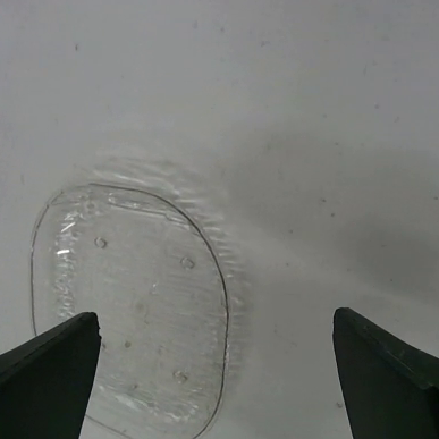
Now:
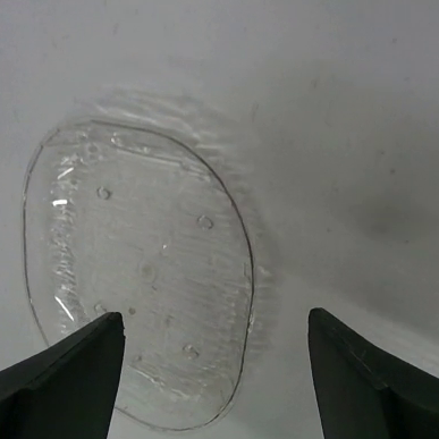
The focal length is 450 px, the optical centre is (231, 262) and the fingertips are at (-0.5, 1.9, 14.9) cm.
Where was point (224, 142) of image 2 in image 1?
[199, 196]
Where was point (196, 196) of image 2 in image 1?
[179, 242]
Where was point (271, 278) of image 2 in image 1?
[244, 307]
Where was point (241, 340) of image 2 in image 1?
[221, 363]
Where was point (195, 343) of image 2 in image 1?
[184, 368]
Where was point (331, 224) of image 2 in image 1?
[290, 258]
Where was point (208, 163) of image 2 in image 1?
[186, 215]
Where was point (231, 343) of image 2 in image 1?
[214, 366]
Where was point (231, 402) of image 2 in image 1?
[215, 416]
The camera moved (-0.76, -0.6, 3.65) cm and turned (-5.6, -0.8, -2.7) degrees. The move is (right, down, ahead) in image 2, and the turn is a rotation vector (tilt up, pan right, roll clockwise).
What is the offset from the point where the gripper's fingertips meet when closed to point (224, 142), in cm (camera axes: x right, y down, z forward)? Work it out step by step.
Same point in image 1: (199, 196)
Lens distortion: small
Without the rotation = (199, 196) rotated by (5.6, 0.8, 2.7) degrees = (209, 149)
Shift in x = 209 − 224 = -15 px
Pixels from centre = 209 − 231 = -22 px
Depth = (focal length × move right − pixels from centre × move ahead) ÷ shift = (450 × (-0.76) − (-22) × 3.65) ÷ (-15) = (-342 − (-80.3)) ÷ (-15) = -261.7 ÷ (-15) = 17.4 cm
Right of the camera = (x − centre x) × depth ÷ focal length = (224 − 231) × 17.4 ÷ 450 = -0.3 cm
Down from the camera = (y − centre y) × depth ÷ focal length = (142 − 262) × 17.4 ÷ 450 = -4.6 cm
Offset = (right, down, depth) − fingertips = (-0.3, -4.6, 17.4) − (-0.5, 1.9, 14.9) = (0.2, -6.5, 2.5) cm
Would the fingertips close on that exact spot? no
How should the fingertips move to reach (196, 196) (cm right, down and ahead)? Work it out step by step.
Same point in image 1: (179, 242)
Lens distortion: small
Without the rotation = (179, 242) rotated by (5.6, 0.8, 2.7) degrees = (187, 195)
Shift in x = 187 − 196 = -9 px, too small to triangulate
Depth by eye ≈ 19.6 cm
Right of the camera = (x − centre x) × depth ÷ focal length = (196 − 231) × 19.6 ÷ 450 = -1.5 cm
Down from the camera = (y − centre y) × depth ÷ focal length = (196 − 262) × 19.6 ÷ 450 = -2.9 cm
Offset = (right, down, depth) − fingertips = (-1.5, -2.9, 19.6) − (-0.5, 1.9, 14.9) = (-1.0, -4.8, 4.7) cm
Would the fingertips close on that exact spot? no
